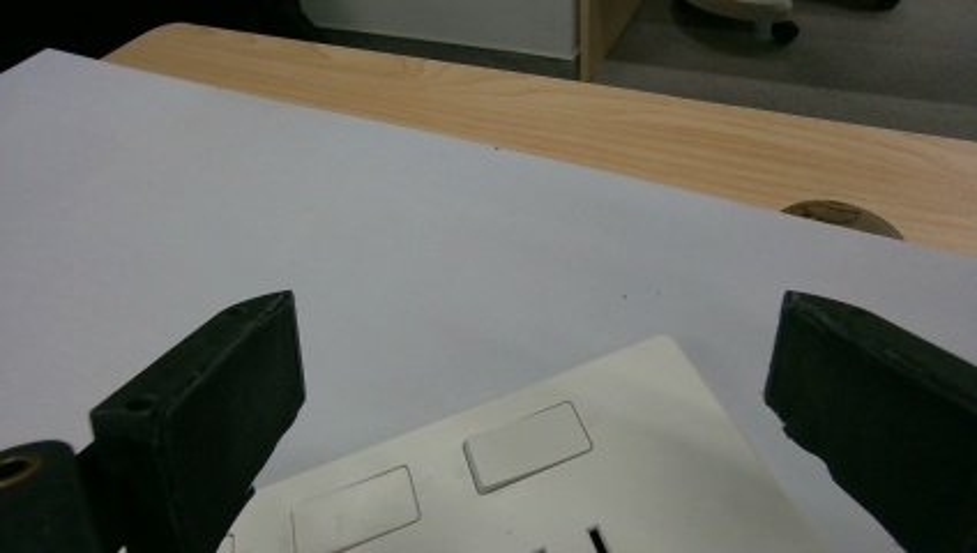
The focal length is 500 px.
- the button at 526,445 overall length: 2.9 centimeters
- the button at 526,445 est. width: 1.3 centimeters
